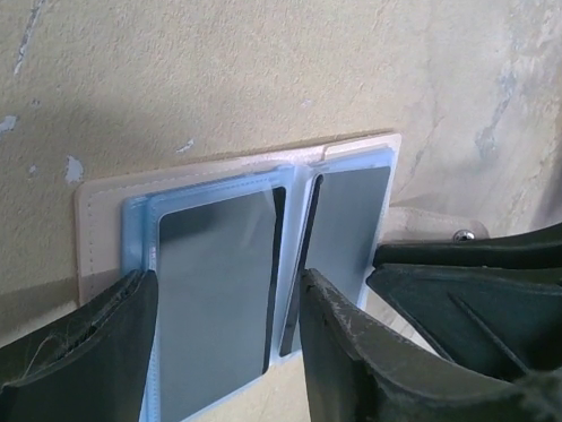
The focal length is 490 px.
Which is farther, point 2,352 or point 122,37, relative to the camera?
point 122,37

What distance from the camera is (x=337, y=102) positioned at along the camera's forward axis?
0.197 meters

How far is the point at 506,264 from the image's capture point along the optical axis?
0.237 m

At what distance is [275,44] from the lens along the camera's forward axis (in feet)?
0.534

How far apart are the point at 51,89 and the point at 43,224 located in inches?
1.42

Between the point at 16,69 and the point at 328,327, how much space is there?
0.299ft

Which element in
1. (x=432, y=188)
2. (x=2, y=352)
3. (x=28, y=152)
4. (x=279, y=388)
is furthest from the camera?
(x=432, y=188)

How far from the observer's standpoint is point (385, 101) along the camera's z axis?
222mm

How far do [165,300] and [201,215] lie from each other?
1.22 inches

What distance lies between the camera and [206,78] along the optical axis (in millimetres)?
148

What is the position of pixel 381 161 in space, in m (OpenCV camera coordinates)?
(0.046, -0.023, 0.227)

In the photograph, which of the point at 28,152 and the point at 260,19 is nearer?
the point at 28,152

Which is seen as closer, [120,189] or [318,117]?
[120,189]

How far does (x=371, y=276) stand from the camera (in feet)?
0.762

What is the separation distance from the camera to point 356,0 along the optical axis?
0.184 metres

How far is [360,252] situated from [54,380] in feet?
0.608

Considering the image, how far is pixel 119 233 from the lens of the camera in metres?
0.145

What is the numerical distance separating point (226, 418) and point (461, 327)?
0.377 feet

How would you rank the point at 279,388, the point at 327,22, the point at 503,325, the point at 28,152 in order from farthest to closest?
the point at 279,388 > the point at 503,325 > the point at 327,22 > the point at 28,152

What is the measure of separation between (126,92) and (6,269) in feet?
0.188

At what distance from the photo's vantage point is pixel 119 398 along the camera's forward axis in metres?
0.103

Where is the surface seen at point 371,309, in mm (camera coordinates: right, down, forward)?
(52, 57, 288)

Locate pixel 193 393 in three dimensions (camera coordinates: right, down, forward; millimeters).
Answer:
(-34, 71, 190)
